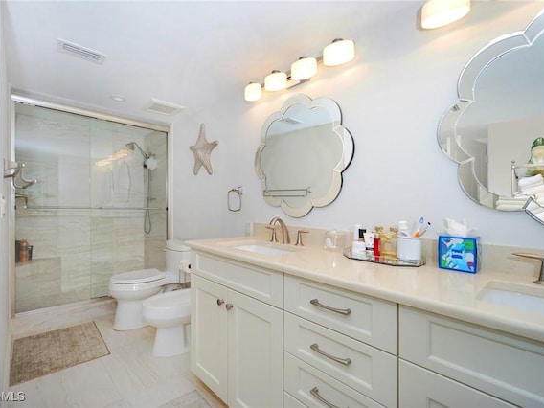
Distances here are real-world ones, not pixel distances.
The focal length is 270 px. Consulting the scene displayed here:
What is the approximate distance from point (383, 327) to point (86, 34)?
2064 mm

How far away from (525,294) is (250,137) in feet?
6.17

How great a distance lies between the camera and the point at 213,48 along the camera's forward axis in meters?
1.67

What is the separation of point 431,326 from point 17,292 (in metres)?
3.28

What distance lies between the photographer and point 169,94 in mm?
2332

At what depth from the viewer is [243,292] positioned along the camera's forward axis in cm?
131

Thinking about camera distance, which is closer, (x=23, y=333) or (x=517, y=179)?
(x=517, y=179)

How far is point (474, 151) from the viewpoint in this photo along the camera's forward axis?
45.8 inches

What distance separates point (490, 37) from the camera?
112 cm

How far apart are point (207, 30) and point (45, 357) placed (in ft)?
8.17

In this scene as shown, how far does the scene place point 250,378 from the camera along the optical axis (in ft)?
4.15

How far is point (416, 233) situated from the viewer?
1.23 metres

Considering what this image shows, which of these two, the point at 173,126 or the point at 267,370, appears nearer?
the point at 267,370

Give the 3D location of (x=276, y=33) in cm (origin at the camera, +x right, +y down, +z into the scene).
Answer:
(2, -97, 154)

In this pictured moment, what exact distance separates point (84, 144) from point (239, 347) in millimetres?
2774

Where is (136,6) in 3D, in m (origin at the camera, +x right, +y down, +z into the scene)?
(-0.67, -0.98, 1.32)

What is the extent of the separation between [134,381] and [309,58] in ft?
7.50

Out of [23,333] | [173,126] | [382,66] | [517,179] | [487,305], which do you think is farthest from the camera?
[173,126]

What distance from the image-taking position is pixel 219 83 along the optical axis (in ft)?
7.01

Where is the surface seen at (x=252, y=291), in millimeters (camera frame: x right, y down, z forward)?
(-95, 412, 1265)

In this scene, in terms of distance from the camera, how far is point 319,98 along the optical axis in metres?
1.73

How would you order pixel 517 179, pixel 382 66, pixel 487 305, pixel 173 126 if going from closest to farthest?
pixel 487 305 → pixel 517 179 → pixel 382 66 → pixel 173 126
